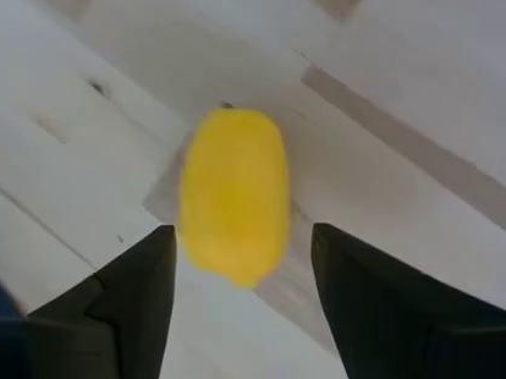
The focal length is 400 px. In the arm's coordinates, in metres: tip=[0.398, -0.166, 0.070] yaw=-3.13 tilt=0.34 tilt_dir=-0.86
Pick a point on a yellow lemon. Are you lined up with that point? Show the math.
Yellow lemon: pixel (234, 214)
Spot straight below the gripper: (258, 214)
Gap right in the image: about -0.009 m
Gap up in the image: about 0.001 m
Image right, in the arm's axes = (cos(yaw), sin(yaw)) = (cos(-3.13), sin(-3.13)) = (-1.000, -0.012)
Image up, in the arm's axes = (-sin(yaw), cos(yaw)) = (0.012, -1.000)
Move = gap right * image right + gap up * image up = -0.009 * (-1.000, -0.012) + 0.001 * (0.012, -1.000) = (0.009, -0.001) m
New position = tip + move = (0.398, -0.166) + (0.009, -0.001) = (0.407, -0.167) m
Distance to move = sqrt(0.009^2 + (-0.001)^2) = 0.009 m
Lined up (within 0.02 m)? 0.009 < 0.02, so yes
